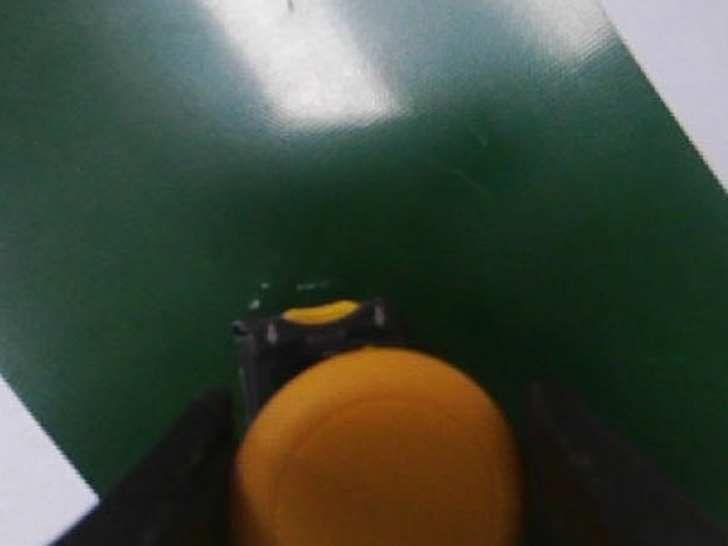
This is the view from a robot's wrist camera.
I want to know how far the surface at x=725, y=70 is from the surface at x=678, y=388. 10.8 cm
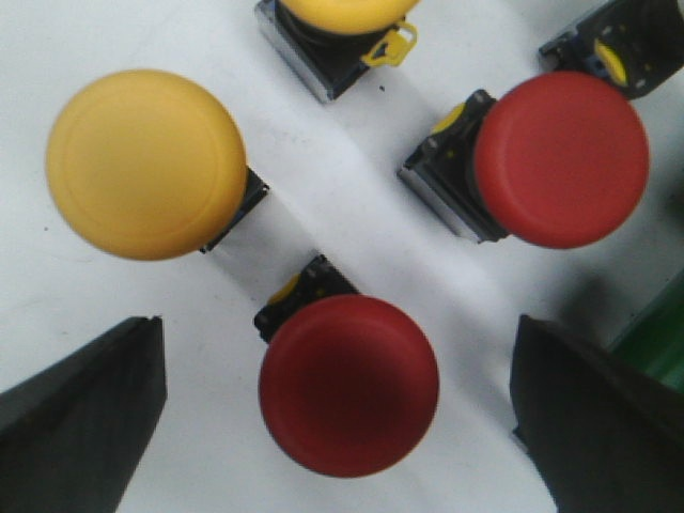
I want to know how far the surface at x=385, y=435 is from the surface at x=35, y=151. 14.2 cm
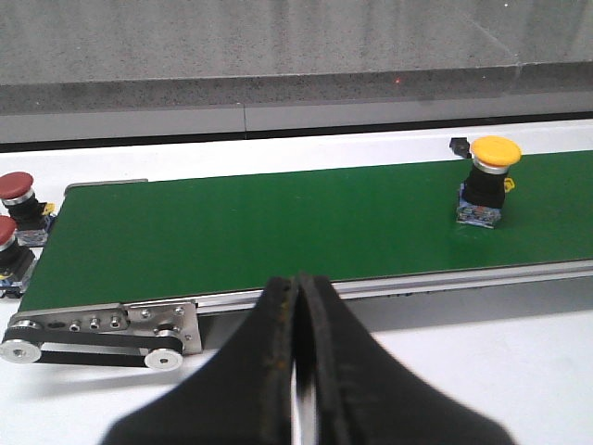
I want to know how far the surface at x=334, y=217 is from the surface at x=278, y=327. 32.9 cm
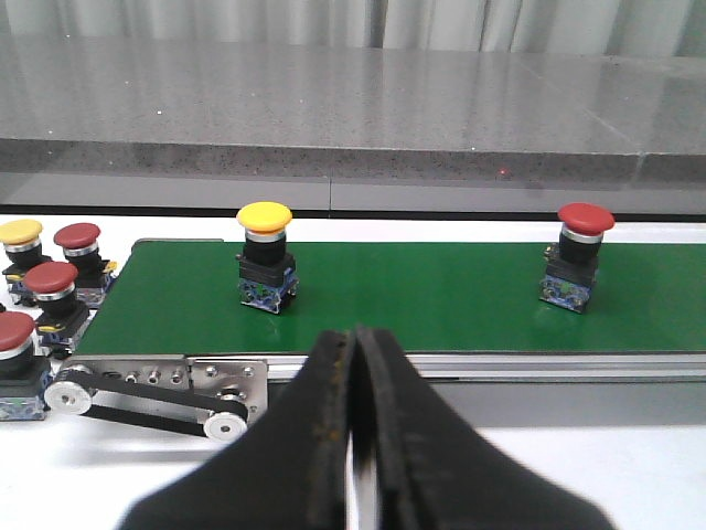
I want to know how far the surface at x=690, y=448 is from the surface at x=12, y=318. 48.7 cm
